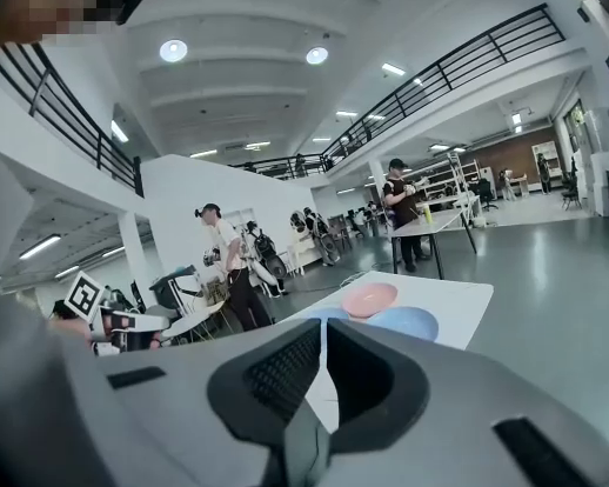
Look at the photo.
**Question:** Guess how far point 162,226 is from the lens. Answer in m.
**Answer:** 3.29 metres

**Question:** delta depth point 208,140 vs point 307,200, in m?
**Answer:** 1.77 metres

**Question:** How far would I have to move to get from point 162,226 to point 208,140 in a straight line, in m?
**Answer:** 5.37 metres

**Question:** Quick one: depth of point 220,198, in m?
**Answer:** 3.80 metres

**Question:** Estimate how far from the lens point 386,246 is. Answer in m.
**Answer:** 4.13 metres

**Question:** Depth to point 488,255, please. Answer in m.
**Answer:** 1.73 metres

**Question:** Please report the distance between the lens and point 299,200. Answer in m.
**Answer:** 4.74 metres

